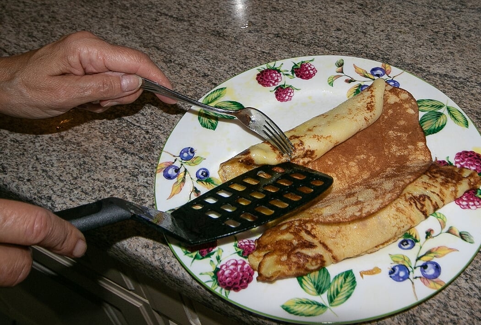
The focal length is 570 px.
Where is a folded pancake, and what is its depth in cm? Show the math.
Pixel: (362, 160)
Opposite edges: (228, 177), (423, 132)
Size in the image = sqrt((423 - 228)**2 + (177 - 132)**2) = 200 px
Real size ~ 16.4 cm
Depth = focal length * real size / size in the image = 570 * 16.4 / 200 = 46.7 cm
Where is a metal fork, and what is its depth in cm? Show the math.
Pixel: (241, 115)
Opposite edges: (142, 79), (292, 144)
Size in the image = sqrt((292 - 142)**2 + (144 - 79)**2) = 163 px
Real size ~ 14.1 cm
Depth = focal length * real size / size in the image = 570 * 14.1 / 163 = 49.3 cm
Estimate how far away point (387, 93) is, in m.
0.500
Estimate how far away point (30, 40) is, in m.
0.661
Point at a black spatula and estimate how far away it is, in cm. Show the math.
Pixel: (215, 204)
Opposite edges: (57, 214), (330, 183)
Size in the image = sqrt((330 - 57)**2 + (214 - 183)**2) = 275 px
Real size ~ 20.6 cm
Depth = focal length * real size / size in the image = 570 * 20.6 / 275 = 42.7 cm
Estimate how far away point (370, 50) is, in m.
0.586
